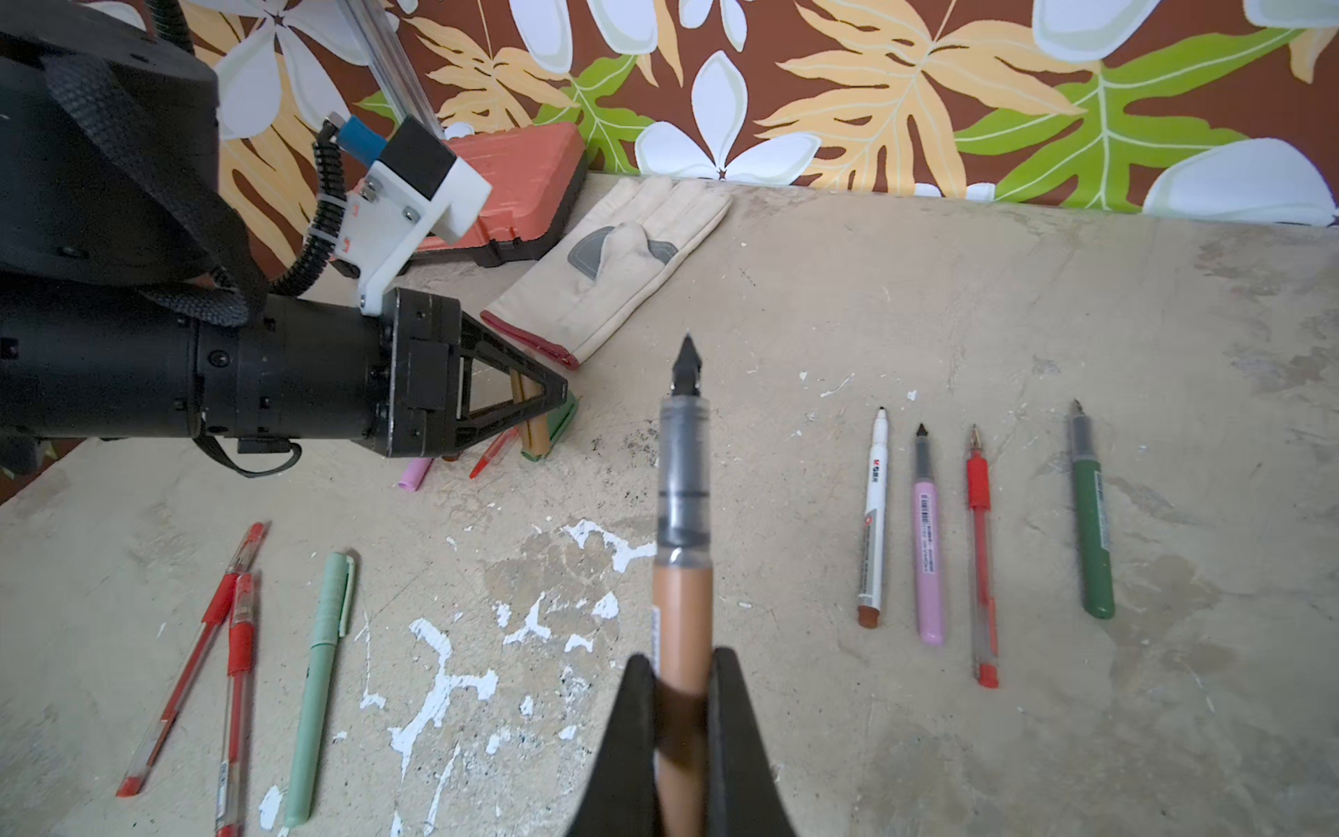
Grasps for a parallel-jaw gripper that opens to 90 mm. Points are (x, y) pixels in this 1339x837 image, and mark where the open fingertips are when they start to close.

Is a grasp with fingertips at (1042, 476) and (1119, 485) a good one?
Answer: Yes

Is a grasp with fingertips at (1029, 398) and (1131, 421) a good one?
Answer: No

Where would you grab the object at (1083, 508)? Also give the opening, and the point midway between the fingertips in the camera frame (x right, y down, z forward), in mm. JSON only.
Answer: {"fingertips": [[1046, 495], [1122, 511]], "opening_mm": 33, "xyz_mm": [222, 43, 250]}

